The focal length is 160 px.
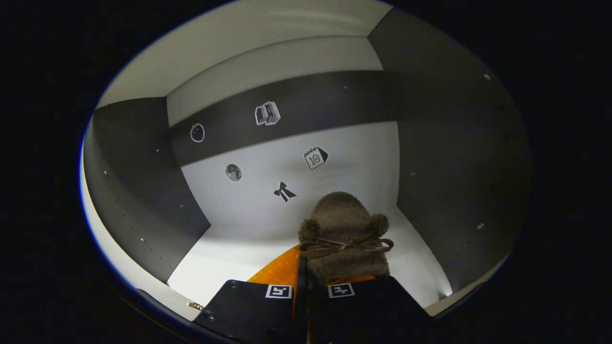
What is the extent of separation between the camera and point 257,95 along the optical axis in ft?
0.775

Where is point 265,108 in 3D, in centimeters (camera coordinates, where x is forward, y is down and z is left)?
(24.6, -13.7, 7.5)

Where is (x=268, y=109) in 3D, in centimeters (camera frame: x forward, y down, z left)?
(24.6, -13.6, 6.8)

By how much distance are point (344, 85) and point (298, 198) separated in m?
0.262

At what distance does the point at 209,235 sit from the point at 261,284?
0.362 metres

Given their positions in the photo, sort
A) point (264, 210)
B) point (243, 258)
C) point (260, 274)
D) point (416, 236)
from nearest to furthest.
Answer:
point (260, 274)
point (416, 236)
point (243, 258)
point (264, 210)

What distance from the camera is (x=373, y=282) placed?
60 millimetres

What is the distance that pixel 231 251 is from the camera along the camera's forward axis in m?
0.261

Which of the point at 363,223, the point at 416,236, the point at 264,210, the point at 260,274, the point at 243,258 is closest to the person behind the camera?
the point at 260,274

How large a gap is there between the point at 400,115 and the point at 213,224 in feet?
1.770

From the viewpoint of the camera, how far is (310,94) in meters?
0.233

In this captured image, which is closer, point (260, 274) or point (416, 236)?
point (260, 274)

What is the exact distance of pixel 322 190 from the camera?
11.88 inches

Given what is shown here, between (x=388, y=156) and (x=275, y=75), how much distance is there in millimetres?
279

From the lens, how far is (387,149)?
26.3 cm

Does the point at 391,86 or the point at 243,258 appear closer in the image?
the point at 391,86

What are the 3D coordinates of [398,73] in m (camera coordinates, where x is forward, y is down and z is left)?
(0.163, -0.189, -0.149)

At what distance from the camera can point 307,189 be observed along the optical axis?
0.992ft

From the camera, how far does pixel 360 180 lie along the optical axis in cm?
29.0

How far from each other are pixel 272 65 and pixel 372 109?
0.683 feet

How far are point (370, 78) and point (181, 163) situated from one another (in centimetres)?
47.5

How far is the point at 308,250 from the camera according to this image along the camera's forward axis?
11.1cm

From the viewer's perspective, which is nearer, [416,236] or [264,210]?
[416,236]
